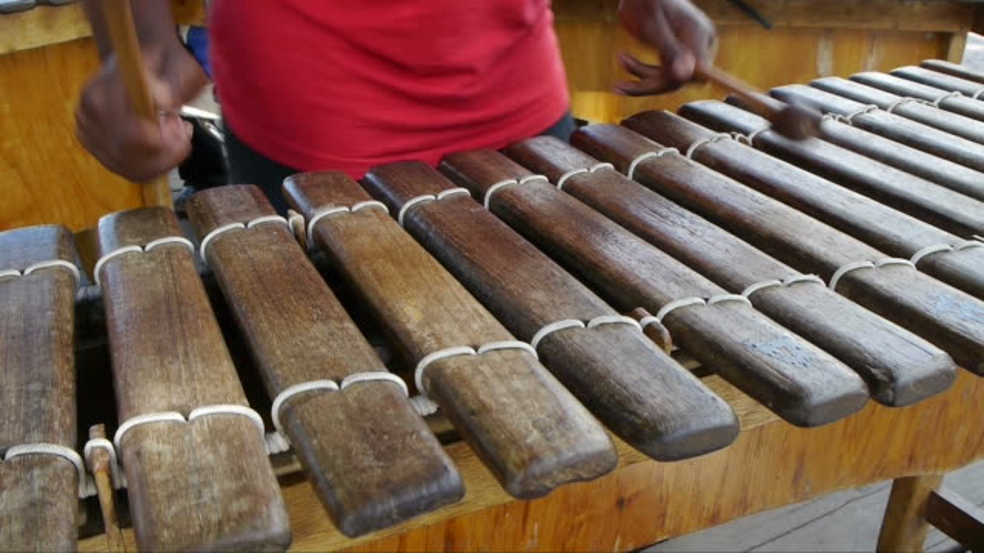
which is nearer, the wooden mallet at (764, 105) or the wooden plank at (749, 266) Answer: the wooden plank
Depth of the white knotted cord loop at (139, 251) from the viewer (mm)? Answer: roughly 1046 millimeters
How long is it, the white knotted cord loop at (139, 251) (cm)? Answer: roughly 7.0 centimeters
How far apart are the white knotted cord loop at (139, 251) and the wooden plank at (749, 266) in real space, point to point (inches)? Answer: roughly 16.6 inches
